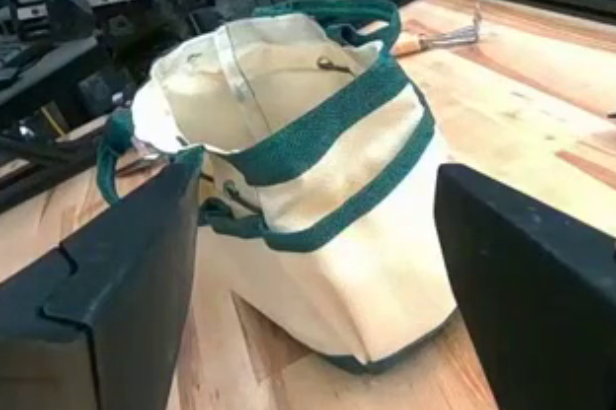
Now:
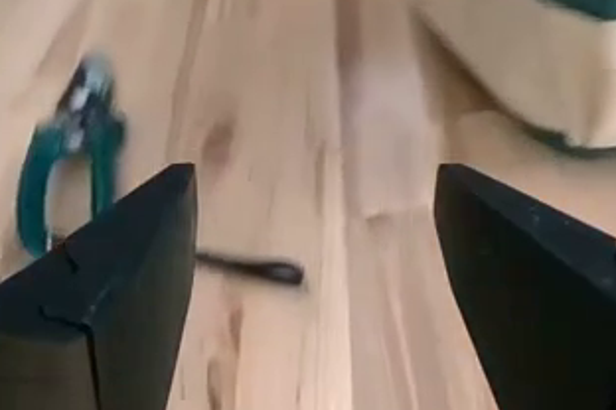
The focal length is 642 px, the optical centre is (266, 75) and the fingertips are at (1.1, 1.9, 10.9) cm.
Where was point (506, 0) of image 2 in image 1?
[258, 256]
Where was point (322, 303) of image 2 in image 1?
out of view
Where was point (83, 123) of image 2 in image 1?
out of view
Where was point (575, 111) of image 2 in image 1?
[344, 331]
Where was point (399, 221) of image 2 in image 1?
out of view
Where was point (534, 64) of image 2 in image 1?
[298, 301]
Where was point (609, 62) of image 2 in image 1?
[334, 281]
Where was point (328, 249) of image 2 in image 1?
out of view
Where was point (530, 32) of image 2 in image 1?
[281, 276]
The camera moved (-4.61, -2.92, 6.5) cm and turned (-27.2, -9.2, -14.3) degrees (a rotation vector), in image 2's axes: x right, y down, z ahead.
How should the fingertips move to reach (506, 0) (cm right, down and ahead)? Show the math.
Match in image 1: (258, 256)
Lens distortion: small
Corrected for the turn = (258, 256) rotated by (27.2, 9.2, 14.3) degrees = (356, -47)
Disparity in x = 356 − 506 = -150 px
Pixels from centre = 356 − 266 = 90 px
Depth = (focal length × move right − pixels from centre × move ahead) / disparity = (642 × (-4.61) − 90 × 6.5) / (-150) = (-2959.62 − 585) / (-150) = -3544.62 / (-150) = 23.6 cm
Right of the camera = (x − centre x) × depth / focal length = (506 − 266) × 23.6 / 642 = 8.8 cm
Down from the camera = (y − centre y) × depth / focal length = (0 − 75) × 23.6 / 642 = -2.8 cm
From the fingertips = (right, down, depth) − fingertips = (8.8, -2.8, 23.6) − (1.1, 1.9, 10.9) = (7.7, -4.7, 12.7) cm
Is that point where the fingertips would close? no
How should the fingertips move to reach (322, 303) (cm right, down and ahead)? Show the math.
Match in image 1: out of view, so can't triangulate
Depth by eye ≈ 25.3 cm
Right of the camera = (x − centre x) × depth / focal length = (322 − 266) × 25.3 / 642 = 2.2 cm
Down from the camera = (y − centre y) × depth / focal length = (303 − 75) × 25.3 / 642 = 9.0 cm
From the fingertips = (right, down, depth) − fingertips = (2.2, 9.0, 25.3) − (1.1, 1.9, 10.9) = (1.1, 7.1, 14.4) cm
Is that point where the fingertips would close? no
